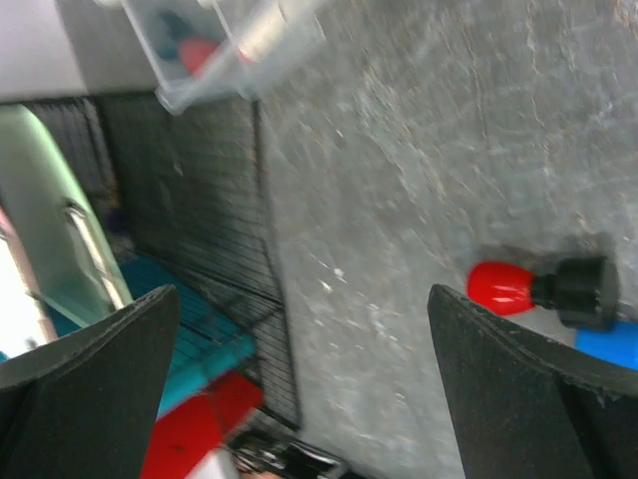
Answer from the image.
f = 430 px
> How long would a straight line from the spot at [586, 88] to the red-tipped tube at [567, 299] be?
10.9 cm
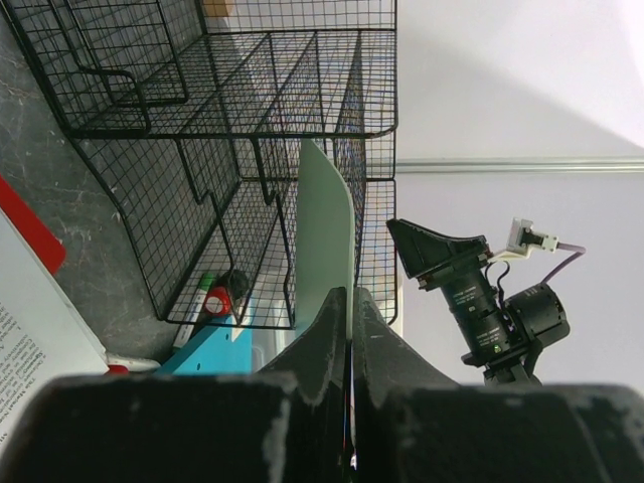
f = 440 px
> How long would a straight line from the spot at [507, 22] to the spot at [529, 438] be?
77.5 cm
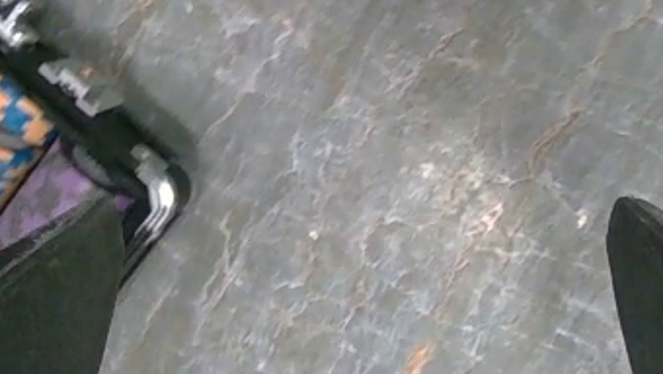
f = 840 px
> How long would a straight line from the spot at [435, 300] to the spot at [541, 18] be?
11.9 cm
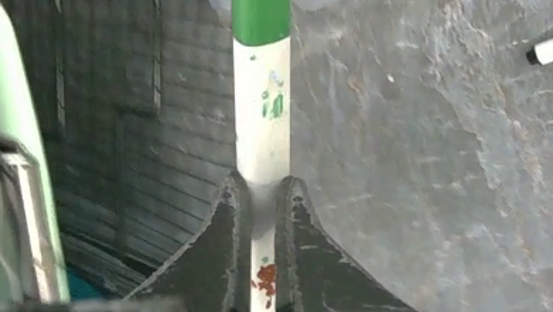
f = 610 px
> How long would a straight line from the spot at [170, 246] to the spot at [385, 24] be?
23.1 cm
